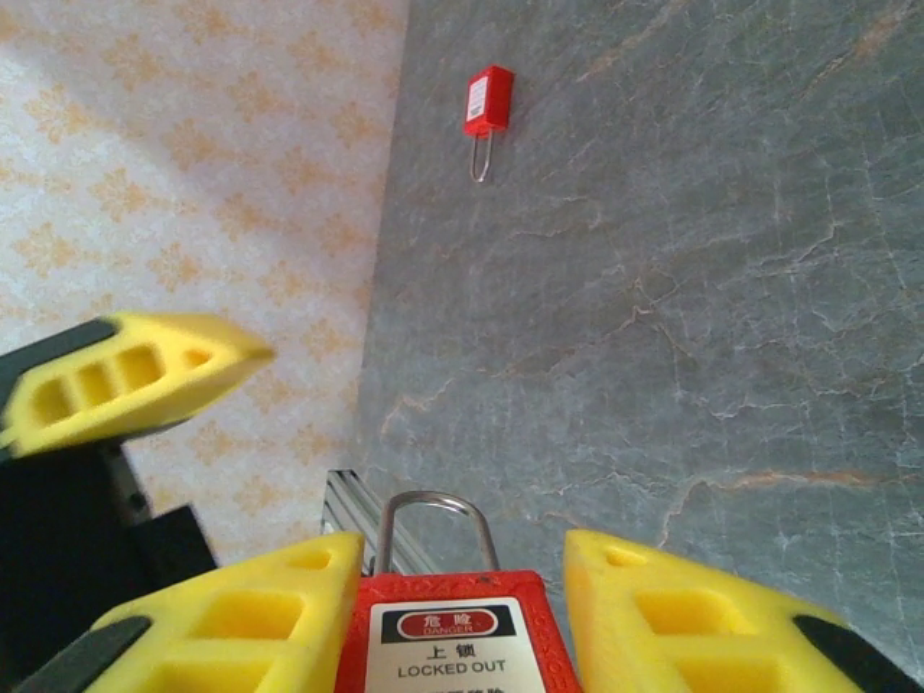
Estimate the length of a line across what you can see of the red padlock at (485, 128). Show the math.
Actual span ~ 8.8 cm
Opposite edges: (479, 182), (492, 66)
Span in the image = sqrt((492 - 479)**2 + (182 - 66)**2) = 117 px
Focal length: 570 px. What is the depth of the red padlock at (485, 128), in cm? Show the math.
Depth = focal length * actual span / span in the image = 570 * 8.8 / 117 = 42.9 cm
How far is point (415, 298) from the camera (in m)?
0.574
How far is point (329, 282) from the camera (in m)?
0.746
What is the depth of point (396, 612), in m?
0.092
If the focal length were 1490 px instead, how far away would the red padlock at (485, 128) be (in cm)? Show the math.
Depth = focal length * actual span / span in the image = 1490 * 8.8 / 117 = 112.1 cm
